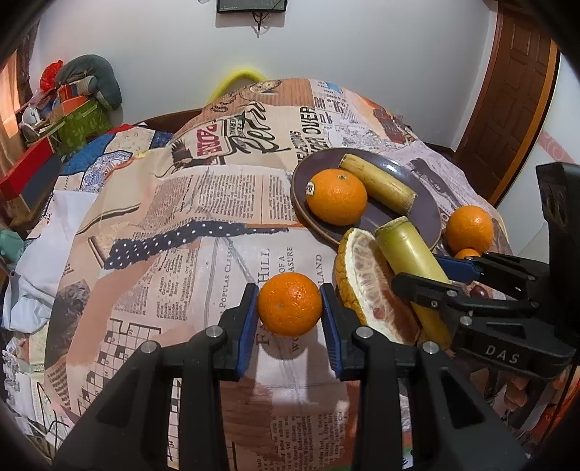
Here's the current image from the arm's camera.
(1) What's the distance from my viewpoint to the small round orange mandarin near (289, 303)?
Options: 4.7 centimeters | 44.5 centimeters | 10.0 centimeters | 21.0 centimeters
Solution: 10.0 centimeters
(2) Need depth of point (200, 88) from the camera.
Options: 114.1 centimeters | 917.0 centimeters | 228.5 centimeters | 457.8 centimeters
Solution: 114.1 centimeters
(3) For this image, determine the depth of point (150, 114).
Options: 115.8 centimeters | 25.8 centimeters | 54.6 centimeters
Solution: 115.8 centimeters
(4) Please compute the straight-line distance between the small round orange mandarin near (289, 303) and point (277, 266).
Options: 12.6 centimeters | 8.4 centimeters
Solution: 8.4 centimeters
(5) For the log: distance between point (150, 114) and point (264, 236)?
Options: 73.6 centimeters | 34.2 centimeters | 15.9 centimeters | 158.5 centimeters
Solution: 158.5 centimeters
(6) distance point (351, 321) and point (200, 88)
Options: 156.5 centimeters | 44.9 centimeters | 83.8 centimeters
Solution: 156.5 centimeters
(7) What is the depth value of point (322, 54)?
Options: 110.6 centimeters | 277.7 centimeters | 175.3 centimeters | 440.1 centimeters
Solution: 110.6 centimeters
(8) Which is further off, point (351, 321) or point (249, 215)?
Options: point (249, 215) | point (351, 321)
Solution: point (249, 215)
